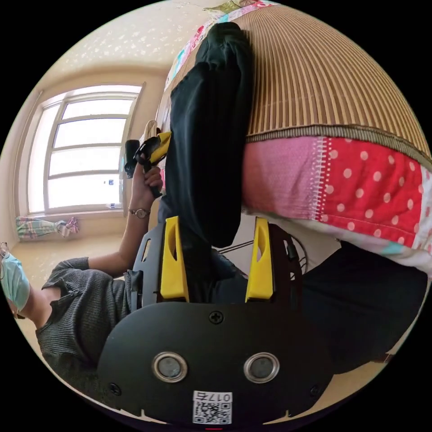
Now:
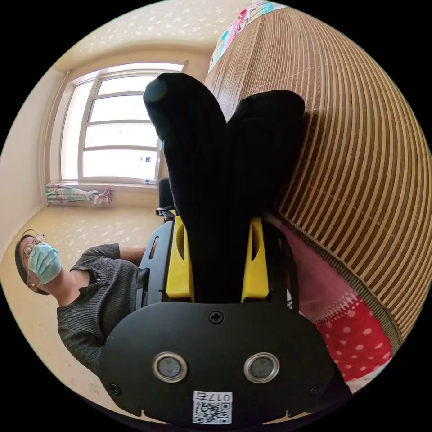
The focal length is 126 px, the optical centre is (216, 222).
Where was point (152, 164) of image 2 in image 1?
[116, 187]
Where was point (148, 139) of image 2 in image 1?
[110, 162]
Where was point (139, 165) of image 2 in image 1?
[103, 189]
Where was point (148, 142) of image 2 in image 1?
[110, 165]
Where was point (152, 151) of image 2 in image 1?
[114, 174]
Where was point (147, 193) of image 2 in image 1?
[113, 218]
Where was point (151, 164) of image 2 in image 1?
[115, 187]
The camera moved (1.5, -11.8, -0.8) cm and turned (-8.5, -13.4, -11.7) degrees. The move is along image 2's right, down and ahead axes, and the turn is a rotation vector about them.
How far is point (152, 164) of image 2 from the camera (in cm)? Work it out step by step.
Same point in image 1: (116, 187)
Lens distortion: too large to triangulate
Depth by eye ≈ 166.5 cm
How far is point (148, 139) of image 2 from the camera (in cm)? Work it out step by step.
Same point in image 1: (110, 162)
Lens distortion: too large to triangulate
Depth by eye ≈ 148.2 cm
